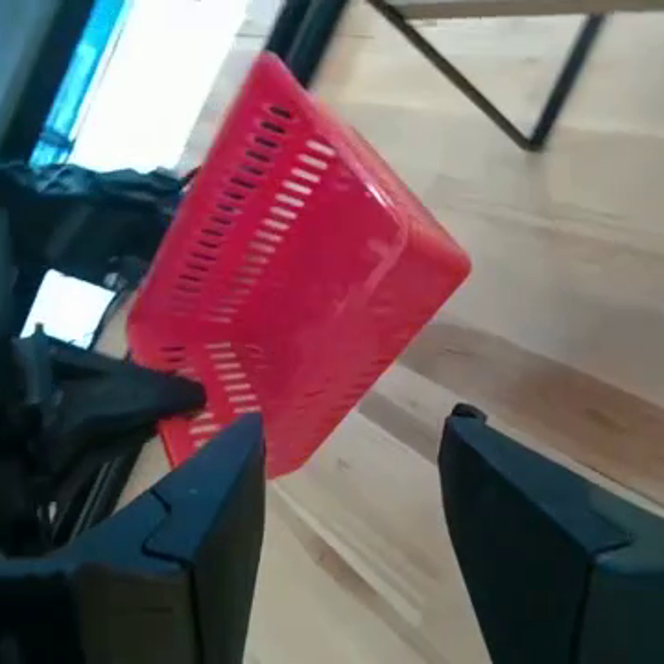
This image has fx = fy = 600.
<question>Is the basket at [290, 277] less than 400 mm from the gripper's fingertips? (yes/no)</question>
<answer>Yes.</answer>
